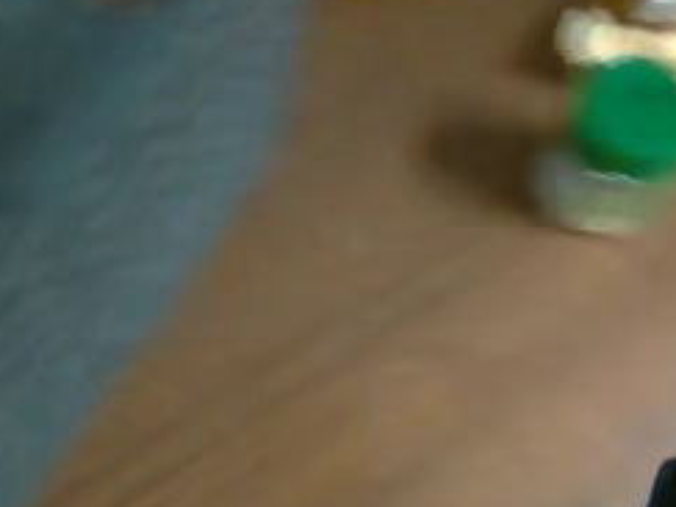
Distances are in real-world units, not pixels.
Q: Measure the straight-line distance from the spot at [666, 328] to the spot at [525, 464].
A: around 113mm
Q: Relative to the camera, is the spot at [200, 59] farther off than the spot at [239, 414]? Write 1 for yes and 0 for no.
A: 0
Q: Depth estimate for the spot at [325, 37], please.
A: around 601mm
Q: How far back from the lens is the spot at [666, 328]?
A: around 518mm
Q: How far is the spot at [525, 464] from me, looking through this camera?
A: around 479mm
